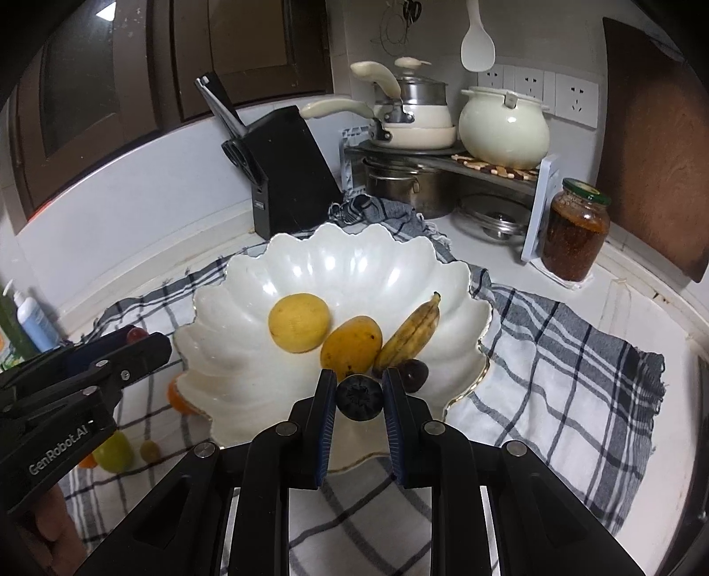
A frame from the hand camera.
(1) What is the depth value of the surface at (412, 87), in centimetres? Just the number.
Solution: 35
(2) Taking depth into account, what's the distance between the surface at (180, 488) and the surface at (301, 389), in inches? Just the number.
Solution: 8
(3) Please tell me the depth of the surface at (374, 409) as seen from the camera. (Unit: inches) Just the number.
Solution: 4
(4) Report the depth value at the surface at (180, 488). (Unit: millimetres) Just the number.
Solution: 49
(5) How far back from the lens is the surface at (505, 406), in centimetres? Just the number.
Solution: 21
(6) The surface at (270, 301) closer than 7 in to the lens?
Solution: no
